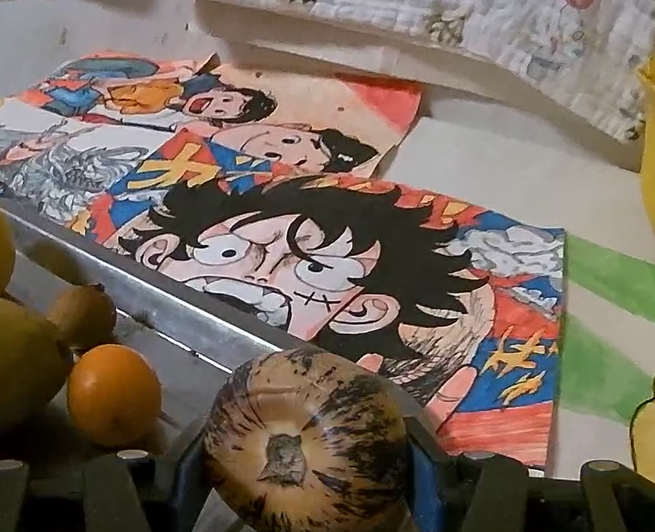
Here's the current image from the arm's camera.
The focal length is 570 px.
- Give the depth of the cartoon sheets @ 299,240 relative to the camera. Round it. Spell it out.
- twelve inches
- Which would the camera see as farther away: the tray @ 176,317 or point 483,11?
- point 483,11
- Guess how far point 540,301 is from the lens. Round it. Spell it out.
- ten inches
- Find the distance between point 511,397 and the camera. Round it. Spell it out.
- eight inches
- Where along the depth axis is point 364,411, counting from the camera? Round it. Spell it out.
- five inches
